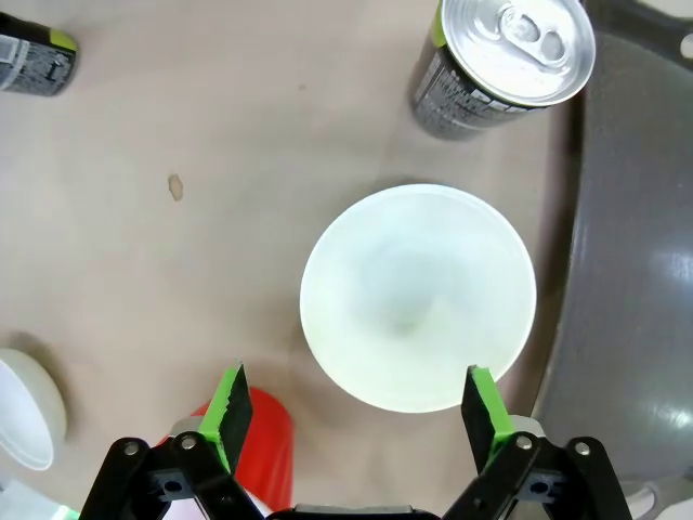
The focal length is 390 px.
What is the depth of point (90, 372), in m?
0.262
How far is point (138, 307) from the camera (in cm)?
24.6
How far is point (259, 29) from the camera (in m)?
0.203
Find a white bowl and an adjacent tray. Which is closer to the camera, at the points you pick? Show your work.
White bowl: pixel (418, 294), depth ≈ 22.9 cm
Adjacent tray: pixel (640, 238), depth ≈ 20.7 cm
Compare the depths: 20.7 < 22.9
Closer: adjacent tray
